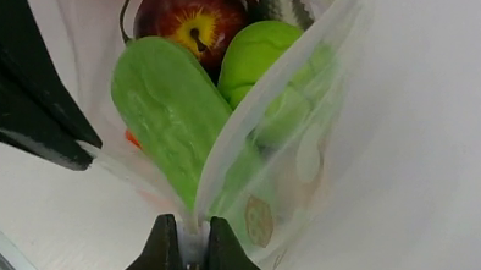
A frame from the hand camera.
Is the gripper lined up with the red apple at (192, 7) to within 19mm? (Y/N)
N

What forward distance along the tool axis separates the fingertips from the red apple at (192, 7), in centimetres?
about 17.7cm

